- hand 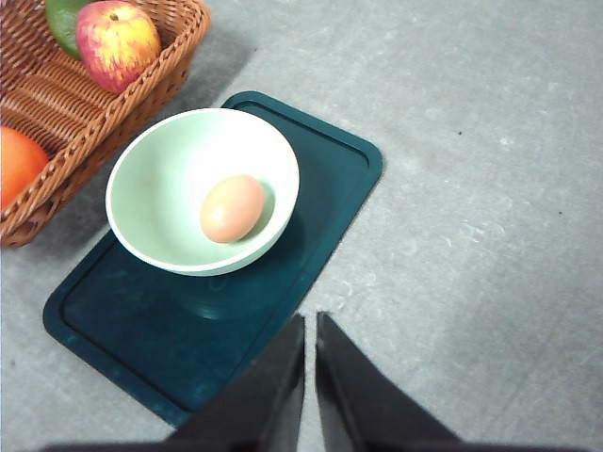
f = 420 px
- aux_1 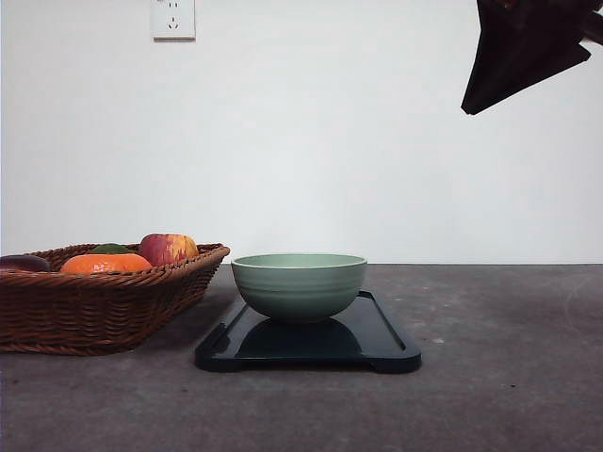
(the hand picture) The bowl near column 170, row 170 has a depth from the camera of 341 millimetres.
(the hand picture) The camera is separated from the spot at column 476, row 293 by 321 millimetres.
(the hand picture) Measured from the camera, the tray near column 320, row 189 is 364 millimetres away.
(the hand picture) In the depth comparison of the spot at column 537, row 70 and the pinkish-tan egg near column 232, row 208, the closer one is the pinkish-tan egg near column 232, row 208.
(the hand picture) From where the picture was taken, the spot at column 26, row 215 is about 296 millimetres away.
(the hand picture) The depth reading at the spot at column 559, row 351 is 301 millimetres.
